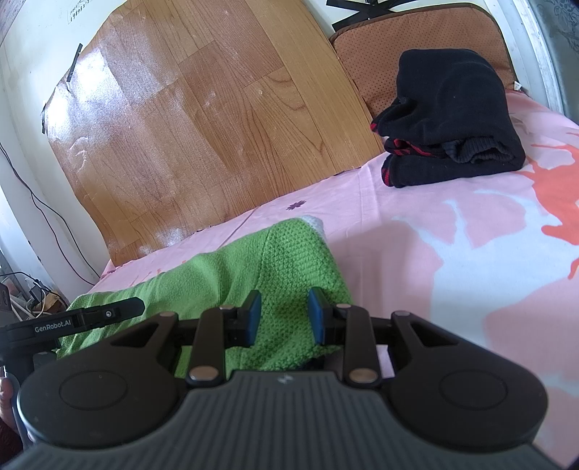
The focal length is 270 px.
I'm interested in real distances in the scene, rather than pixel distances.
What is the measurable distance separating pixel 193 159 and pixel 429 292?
0.512 meters

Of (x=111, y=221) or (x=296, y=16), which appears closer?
(x=296, y=16)

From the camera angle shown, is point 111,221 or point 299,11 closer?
point 299,11

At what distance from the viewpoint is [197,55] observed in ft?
1.324

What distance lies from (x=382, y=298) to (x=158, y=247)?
635 millimetres

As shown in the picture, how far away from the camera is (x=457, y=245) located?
0.168 m

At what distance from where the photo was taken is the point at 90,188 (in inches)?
24.26

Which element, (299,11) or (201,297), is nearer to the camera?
(201,297)

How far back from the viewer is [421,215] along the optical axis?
0.732 feet

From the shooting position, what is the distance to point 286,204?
0.465 metres

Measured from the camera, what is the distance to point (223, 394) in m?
0.053

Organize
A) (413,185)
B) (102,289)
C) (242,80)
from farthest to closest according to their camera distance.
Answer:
(102,289) > (242,80) > (413,185)

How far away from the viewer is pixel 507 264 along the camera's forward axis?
0.424 ft

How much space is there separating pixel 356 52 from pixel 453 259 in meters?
0.385

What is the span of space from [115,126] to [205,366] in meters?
0.658

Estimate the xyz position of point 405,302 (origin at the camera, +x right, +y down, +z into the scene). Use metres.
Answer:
(0.077, 0.036, 0.153)

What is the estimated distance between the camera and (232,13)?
0.349 m

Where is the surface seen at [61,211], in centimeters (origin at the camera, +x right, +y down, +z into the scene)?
(-74.4, -10.8, 69.5)

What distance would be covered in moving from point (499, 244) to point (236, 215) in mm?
498

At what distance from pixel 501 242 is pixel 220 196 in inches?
20.18

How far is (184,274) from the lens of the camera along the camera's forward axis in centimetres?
23.0

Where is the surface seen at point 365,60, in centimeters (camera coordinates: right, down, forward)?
(14.1, -30.6, 36.2)

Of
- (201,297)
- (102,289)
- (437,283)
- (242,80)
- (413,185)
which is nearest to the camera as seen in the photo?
(437,283)
